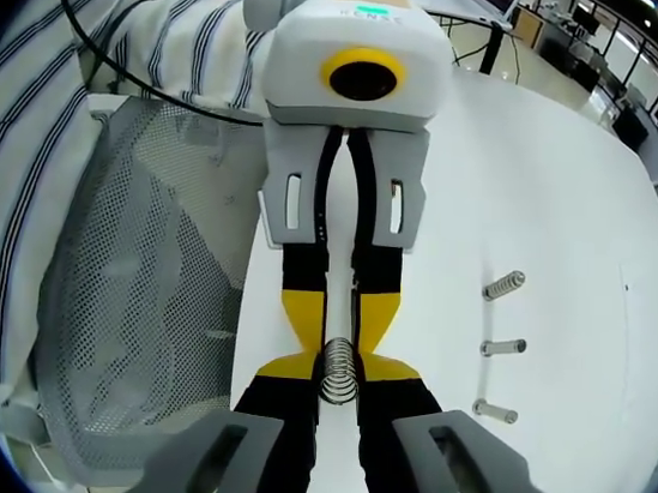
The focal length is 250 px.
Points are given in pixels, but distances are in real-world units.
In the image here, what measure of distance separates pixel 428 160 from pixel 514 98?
34.2 cm

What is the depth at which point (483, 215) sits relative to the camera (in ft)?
0.842

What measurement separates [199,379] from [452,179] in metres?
0.366

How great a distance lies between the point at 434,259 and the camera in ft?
0.787

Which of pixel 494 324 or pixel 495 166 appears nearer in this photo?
pixel 494 324

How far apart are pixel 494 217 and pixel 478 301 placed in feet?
0.351

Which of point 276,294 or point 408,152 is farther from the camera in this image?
point 276,294

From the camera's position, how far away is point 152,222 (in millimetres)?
196

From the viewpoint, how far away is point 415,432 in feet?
0.161

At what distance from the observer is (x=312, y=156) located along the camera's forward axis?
117 mm

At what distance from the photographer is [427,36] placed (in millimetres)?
53

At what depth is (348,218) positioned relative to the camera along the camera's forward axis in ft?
0.863

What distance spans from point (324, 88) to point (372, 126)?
0.040 metres

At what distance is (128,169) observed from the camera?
0.171 metres

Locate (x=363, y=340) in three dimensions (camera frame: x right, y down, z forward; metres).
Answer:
(0.018, 0.048, 0.122)

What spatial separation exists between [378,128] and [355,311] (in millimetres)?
92

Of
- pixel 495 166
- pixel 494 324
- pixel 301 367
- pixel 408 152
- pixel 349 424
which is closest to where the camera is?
pixel 301 367

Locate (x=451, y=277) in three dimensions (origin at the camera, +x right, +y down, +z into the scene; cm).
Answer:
(12.2, 3.1, 23.2)

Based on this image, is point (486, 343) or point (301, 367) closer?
point (301, 367)

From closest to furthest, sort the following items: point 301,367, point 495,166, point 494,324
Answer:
point 301,367
point 494,324
point 495,166

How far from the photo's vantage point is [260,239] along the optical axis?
0.261 metres

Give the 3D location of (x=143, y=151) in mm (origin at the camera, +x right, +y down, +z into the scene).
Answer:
(-178, -90, 182)

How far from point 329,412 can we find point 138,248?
22.2 cm
